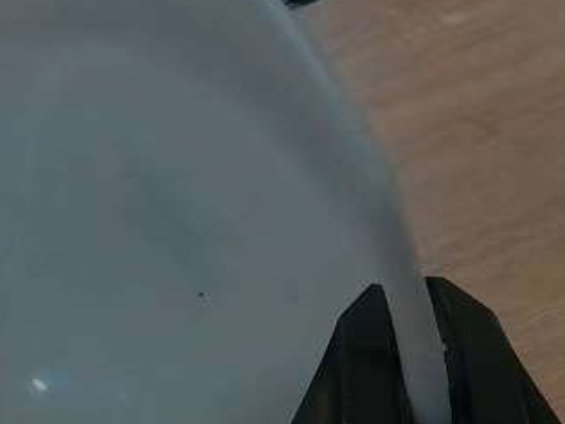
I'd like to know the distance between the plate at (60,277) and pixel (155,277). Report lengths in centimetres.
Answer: 2.4 cm
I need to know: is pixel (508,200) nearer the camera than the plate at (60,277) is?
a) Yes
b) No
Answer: b
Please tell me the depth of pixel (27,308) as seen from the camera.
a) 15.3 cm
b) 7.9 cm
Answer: a
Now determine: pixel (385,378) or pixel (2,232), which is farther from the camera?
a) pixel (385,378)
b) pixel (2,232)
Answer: b
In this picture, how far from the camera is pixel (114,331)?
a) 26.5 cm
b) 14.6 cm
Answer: b
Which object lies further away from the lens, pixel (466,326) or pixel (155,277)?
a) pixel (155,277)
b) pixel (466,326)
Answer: a
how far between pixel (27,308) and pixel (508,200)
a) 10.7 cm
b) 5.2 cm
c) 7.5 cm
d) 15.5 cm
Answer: d
